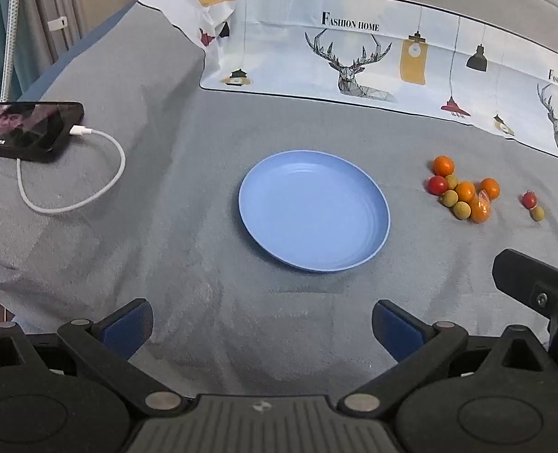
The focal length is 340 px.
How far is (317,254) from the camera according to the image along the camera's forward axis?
0.41m

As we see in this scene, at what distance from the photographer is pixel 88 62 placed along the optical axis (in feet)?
1.12

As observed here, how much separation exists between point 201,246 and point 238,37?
1.663 feet

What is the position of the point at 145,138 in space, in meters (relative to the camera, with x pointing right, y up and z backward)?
(-0.161, 0.108, -0.380)

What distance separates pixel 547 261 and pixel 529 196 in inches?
5.23

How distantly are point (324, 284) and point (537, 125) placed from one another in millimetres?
753

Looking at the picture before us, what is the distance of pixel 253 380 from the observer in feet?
1.05

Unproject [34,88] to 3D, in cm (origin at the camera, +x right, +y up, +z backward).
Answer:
(-30.5, 17.4, -31.6)

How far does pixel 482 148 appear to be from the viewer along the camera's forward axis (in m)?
0.58

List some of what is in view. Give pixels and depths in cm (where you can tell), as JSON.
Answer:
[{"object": "empty blue plate", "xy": [315, 210], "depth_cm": 44.8}, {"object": "white cable", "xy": [111, 184]}, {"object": "black phone", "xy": [19, 131], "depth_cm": 25.1}]

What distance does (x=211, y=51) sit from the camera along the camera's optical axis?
0.61 meters

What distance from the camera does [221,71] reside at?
2.127 ft

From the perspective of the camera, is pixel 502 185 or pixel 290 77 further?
pixel 290 77

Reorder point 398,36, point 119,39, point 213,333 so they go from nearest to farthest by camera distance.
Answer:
1. point 213,333
2. point 119,39
3. point 398,36

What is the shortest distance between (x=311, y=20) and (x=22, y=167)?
62.5cm

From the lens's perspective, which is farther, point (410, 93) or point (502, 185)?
point (410, 93)

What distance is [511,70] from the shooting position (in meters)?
0.62

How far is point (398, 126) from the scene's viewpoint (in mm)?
591
